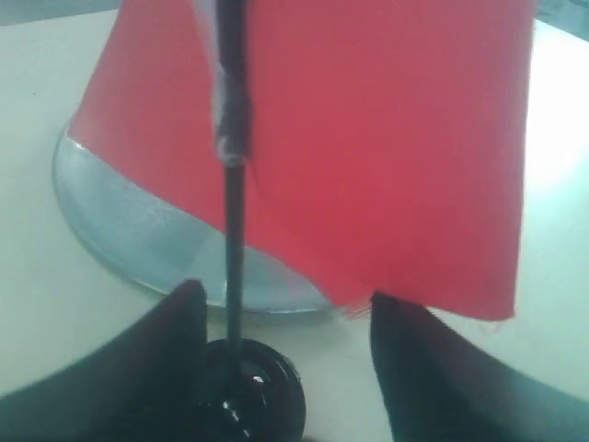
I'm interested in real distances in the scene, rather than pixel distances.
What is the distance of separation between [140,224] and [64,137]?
0.12 metres

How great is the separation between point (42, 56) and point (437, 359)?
493mm

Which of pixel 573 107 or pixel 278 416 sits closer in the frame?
pixel 278 416

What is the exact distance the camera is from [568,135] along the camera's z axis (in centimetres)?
49.0

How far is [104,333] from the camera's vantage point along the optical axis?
241 mm

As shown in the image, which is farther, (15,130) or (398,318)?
(15,130)

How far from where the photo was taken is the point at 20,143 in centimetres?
34.7

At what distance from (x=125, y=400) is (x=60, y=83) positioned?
0.43m

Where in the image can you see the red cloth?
[386,138]

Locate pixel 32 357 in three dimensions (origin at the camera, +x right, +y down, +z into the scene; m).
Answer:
(-0.128, 0.077, 0.226)

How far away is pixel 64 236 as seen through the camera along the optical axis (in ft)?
0.94

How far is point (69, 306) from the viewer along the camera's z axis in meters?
0.25

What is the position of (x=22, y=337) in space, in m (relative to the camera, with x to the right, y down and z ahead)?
(-0.137, 0.070, 0.233)

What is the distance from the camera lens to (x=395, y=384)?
97mm

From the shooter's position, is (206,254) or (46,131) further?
(46,131)

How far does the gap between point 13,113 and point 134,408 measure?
0.38 metres

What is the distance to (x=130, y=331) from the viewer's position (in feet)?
0.28

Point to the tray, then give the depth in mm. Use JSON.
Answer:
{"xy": [130, 231], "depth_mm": 289}

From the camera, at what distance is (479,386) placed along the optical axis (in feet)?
0.21
